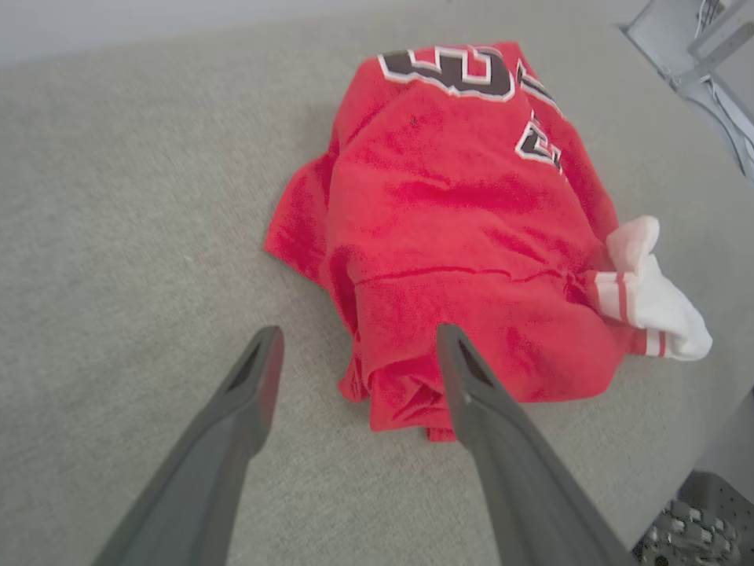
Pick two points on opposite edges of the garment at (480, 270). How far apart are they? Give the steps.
Actual size ~ 21.5 cm
Endpoints: (368, 60), (549, 400)
Apparent size = sqrt((549 - 368)**2 + (400 - 60)**2) = 385 px
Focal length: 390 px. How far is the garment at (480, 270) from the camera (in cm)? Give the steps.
Distance from the camera = focal length * actual size / apparent size = 390 * 21.5 / 385 = 21.8 cm
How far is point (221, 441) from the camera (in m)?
0.07
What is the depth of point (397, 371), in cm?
18.1
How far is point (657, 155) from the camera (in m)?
0.43
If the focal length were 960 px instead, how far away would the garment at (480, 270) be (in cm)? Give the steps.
Distance from the camera = focal length * actual size / apparent size = 960 * 21.5 / 385 = 53.6 cm
